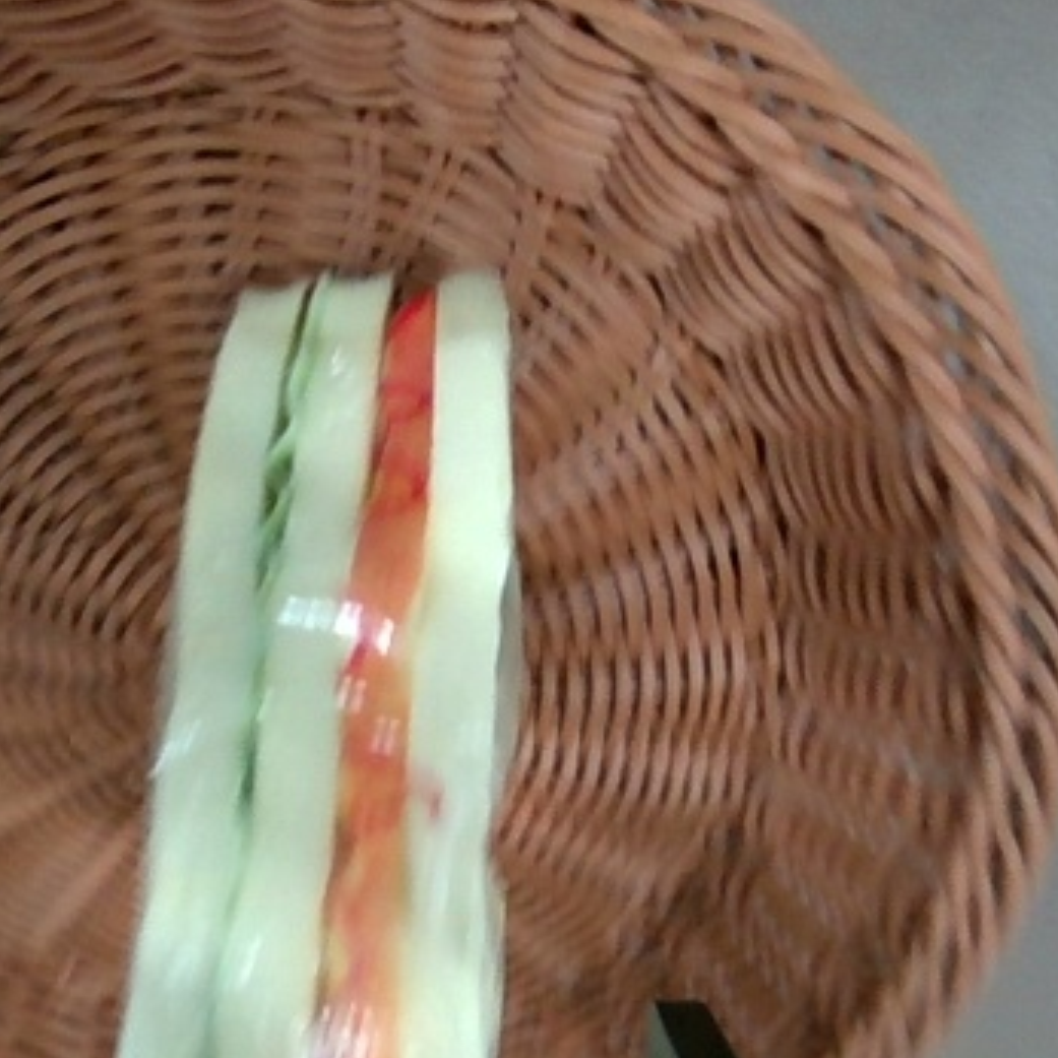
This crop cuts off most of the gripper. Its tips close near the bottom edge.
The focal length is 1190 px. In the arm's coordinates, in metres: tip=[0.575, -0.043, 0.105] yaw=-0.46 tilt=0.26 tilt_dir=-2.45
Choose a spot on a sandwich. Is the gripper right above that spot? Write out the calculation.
Sandwich: pixel (327, 803)
Going straight down, the gripper lands at: (307, 1016)
Offset right in the picture ≈ 0.001 m
Offset up in the picture ≈ 0.026 m
Picture right, in the arm's axes = (cos(yaw), sin(yaw)) = (cos(-0.46), sin(-0.46)) = (0.896, -0.444)
Picture up, in the arm's axes = (-sin(yaw), cos(yaw)) = (0.444, 0.896)
Move = offset right · picture right + offset up · picture up = 0.001 · (0.896, -0.444) + 0.026 · (0.444, 0.896) = (0.012, 0.023) m
New position = tip + move = (0.575, -0.043) + (0.012, 0.023) = (0.587, -0.020) m
Length of the move = √(0.012² + 0.023²) = 0.026 m
Lined up (within 0.02 m)? 0.026 ≥ 0.02, so no
